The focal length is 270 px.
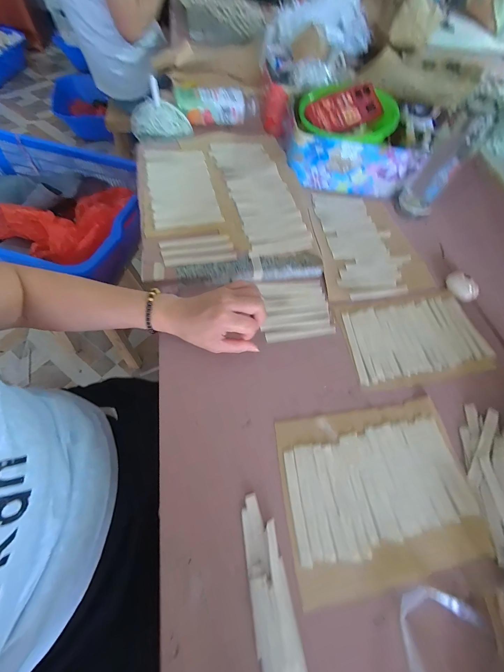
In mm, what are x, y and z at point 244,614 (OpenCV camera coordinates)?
(-8, 276, 271)

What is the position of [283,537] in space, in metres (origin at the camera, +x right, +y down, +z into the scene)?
(0.035, 0.223, 0.303)

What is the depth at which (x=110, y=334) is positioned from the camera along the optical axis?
2.903 feet

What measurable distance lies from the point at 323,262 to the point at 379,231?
18.1cm

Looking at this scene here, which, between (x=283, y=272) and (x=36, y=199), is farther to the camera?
(x=36, y=199)

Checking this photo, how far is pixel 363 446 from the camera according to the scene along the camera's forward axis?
0.355 m

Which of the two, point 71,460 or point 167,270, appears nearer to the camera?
point 71,460

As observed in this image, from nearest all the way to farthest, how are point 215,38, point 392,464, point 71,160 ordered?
point 392,464 < point 71,160 < point 215,38

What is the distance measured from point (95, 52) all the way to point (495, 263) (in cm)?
135.6

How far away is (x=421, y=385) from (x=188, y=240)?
1.417 ft

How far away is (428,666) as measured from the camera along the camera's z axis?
0.259 m

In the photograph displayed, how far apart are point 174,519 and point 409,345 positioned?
0.420 metres

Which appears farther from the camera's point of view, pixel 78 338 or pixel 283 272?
pixel 78 338

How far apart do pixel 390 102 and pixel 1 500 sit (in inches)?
32.86

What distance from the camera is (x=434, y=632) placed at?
27.4 centimetres

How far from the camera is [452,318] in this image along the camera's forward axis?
47.0cm

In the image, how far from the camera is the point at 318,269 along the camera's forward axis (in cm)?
47.2

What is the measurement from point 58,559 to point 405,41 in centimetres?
123.7

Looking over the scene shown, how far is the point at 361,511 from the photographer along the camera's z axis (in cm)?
32.2

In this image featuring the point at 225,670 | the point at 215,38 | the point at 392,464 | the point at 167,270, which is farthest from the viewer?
the point at 215,38

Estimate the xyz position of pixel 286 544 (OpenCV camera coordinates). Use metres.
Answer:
(0.038, 0.230, 0.300)

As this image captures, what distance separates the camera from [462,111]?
44.2 cm

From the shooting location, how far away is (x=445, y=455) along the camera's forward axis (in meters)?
0.359
